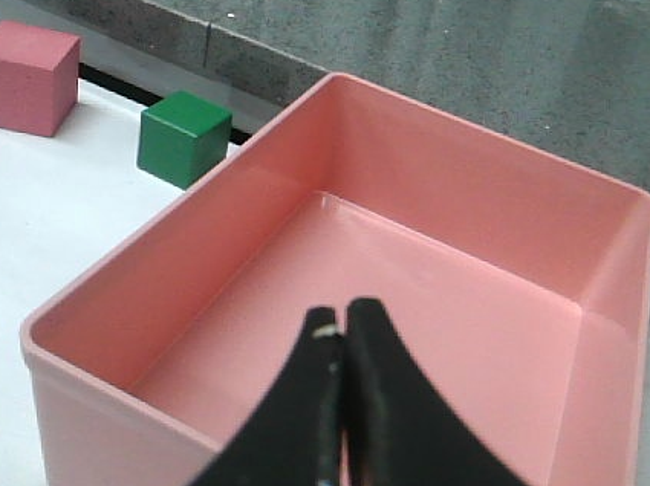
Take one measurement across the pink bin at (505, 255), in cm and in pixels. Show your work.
Actual span ≈ 29.5 cm
Edges: (49, 302), (647, 307)
Span in pixels = √((647 − 49)² + (307 − 302)²) = 598 px
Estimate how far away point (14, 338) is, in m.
0.415
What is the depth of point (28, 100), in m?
0.557
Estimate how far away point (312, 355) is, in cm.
9.5
